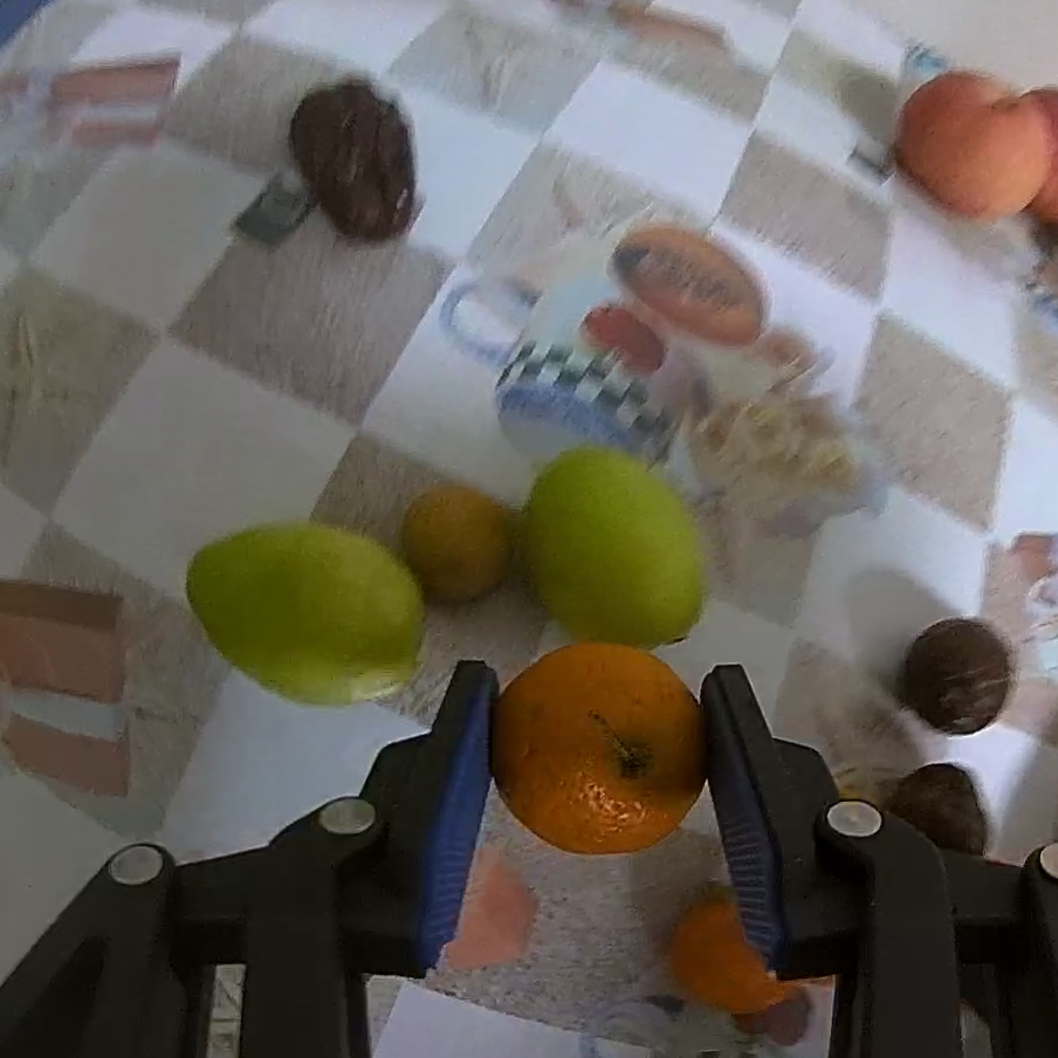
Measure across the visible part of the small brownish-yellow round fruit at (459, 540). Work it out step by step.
True size ≈ 2.8 cm
Endpoints: (430, 489), (490, 593)
Size in the image = √((490 − 430)² + (593 − 489)²) = 120 px
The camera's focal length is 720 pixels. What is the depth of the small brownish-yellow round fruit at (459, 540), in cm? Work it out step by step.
Depth = focal length × true size ÷ size in the image = 720 × 2.8 ÷ 120 = 16.8 cm
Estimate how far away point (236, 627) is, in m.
0.132
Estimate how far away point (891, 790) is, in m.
0.190
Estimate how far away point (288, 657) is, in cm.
13.2
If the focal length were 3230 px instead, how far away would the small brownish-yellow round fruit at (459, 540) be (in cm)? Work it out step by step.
Depth = focal length × true size ÷ size in the image = 3230 × 2.8 ÷ 120 = 75.4 cm
